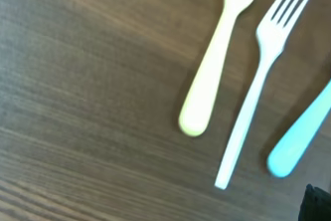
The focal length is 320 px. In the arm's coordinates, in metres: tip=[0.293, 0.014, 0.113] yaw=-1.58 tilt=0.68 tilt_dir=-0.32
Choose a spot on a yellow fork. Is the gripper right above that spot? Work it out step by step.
Yellow fork: pixel (216, 48)
Going straight down, the gripper lands at: (100, 171)
Error right in the picture ≈ 0.084 m
Error up in the picture ≈ 0.092 m
Picture right, in the arm's axes = (cos(yaw), sin(yaw)) = (cos(-1.58), sin(-1.58)) = (-0.009, -1.000)
Picture up, in the arm's axes = (-sin(yaw), cos(yaw)) = (1.000, -0.009)
Move = error right * picture right + error up * picture up = 0.084 * (-0.009, -1.000) + 0.092 * (1.000, -0.009) = (0.091, -0.085) m
Target = tip + move = (0.293, 0.014) + (0.091, -0.085) = (0.384, -0.071) m
Length of the move = sqrt(0.091^2 + (-0.085)^2) = 0.125 m
Lined up (within 0.02 m)? 0.125 >= 0.02, so no
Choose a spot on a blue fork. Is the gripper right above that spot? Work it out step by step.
Blue fork: pixel (321, 107)
Going straight down, the gripper lands at: (100, 171)
Error right in the picture ≈ 0.177 m
Error up in the picture ≈ 0.050 m
Picture right, in the arm's axes = (cos(yaw), sin(yaw)) = (cos(-1.58), sin(-1.58)) = (-0.009, -1.000)
Picture up, in the arm's axes = (-sin(yaw), cos(yaw)) = (1.000, -0.009)
Move = error right * picture right + error up * picture up = 0.177 * (-0.009, -1.000) + 0.050 * (1.000, -0.009) = (0.048, -0.177) m
Target = tip + move = (0.293, 0.014) + (0.048, -0.177) = (0.341, -0.163) m
Length of the move = sqrt(0.048^2 + (-0.177)^2) = 0.183 m
Lined up (within 0.02 m)? 0.183 >= 0.02, so no
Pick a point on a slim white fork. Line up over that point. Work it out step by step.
Slim white fork: pixel (260, 77)
Going straight down, the gripper lands at: (100, 171)
Error right in the picture ≈ 0.123 m
Error up in the picture ≈ 0.072 m
Picture right, in the arm's axes = (cos(yaw), sin(yaw)) = (cos(-1.58), sin(-1.58)) = (-0.009, -1.000)
Picture up, in the arm's axes = (-sin(yaw), cos(yaw)) = (1.000, -0.009)
Move = error right * picture right + error up * picture up = 0.123 * (-0.009, -1.000) + 0.072 * (1.000, -0.009) = (0.071, -0.124) m
Target = tip + move = (0.293, 0.014) + (0.071, -0.124) = (0.364, -0.110) m
Length of the move = sqrt(0.071^2 + (-0.124)^2) = 0.143 m
Lined up before the move (within 0.02 m)? 0.143 >= 0.02, so no
